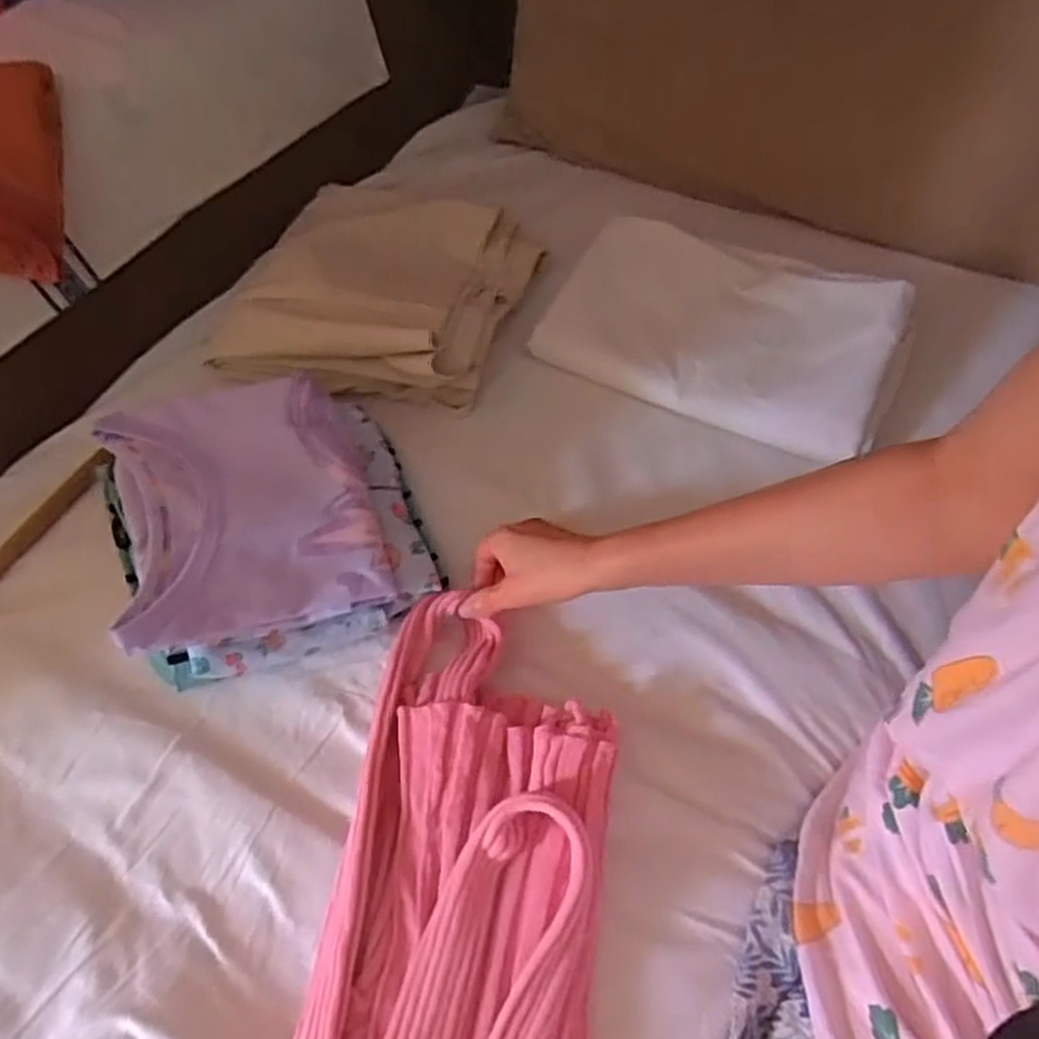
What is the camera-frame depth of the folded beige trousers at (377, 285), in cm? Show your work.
Edge pixels: (210, 364), (544, 252)
Actual size parallel to the image plane ≈ 35.5 cm
Apparent size = √((544 - 210)² + (364 - 252)²) = 352 px
Focal length ≈ 770 px
Distance = focal length · actual size / apparent size = 770 · 35.5 / 352 = 77.7 cm
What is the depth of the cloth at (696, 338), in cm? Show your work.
Edge pixels: (563, 285), (896, 387)
Actual size parallel to the image plane ≈ 33.7 cm
Apparent size = √((896 - 563)² + (387 - 285)²) = 348 px
Distance = focal length · actual size / apparent size = 770 · 33.7 / 348 = 74.6 cm
